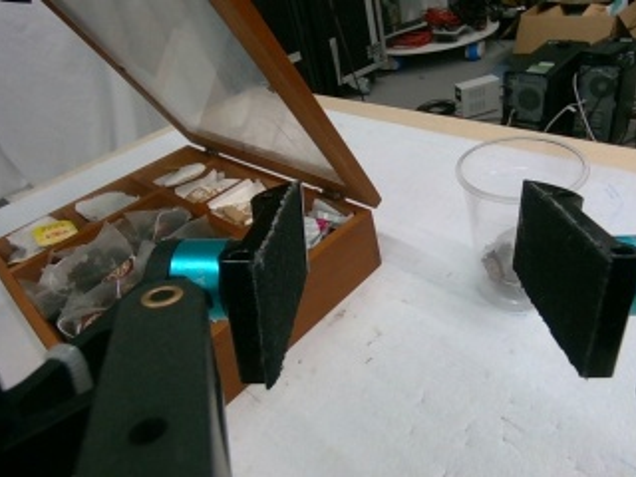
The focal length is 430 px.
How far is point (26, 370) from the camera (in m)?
0.305
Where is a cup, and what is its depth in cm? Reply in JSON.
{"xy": [507, 161], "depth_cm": 26.5}
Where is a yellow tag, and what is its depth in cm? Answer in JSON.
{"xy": [48, 233], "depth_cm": 34.6}
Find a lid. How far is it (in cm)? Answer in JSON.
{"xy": [193, 50], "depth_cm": 25.9}
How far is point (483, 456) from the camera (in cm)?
21.1
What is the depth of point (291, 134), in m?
0.278
